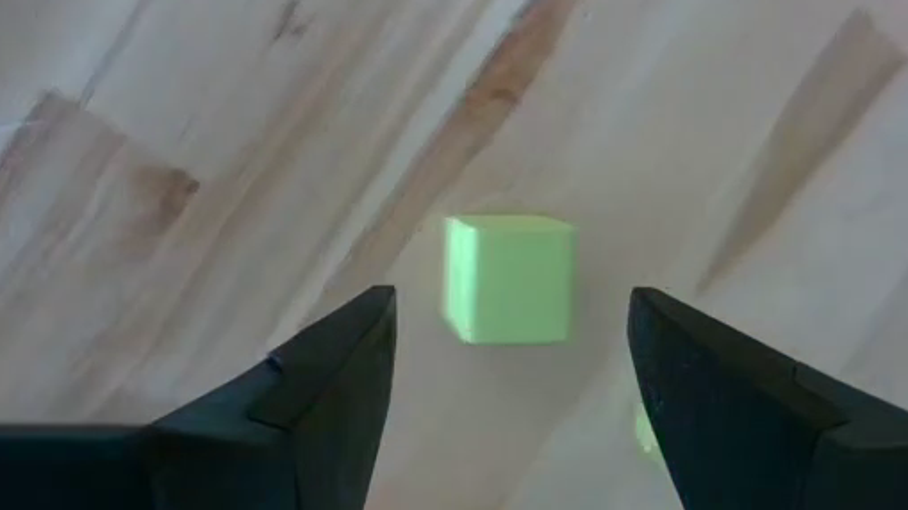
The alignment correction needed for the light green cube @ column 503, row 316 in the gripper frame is 0.1 centimetres to the left and 2.2 centimetres down.
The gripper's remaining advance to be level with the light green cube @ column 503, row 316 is 3.8 centimetres.
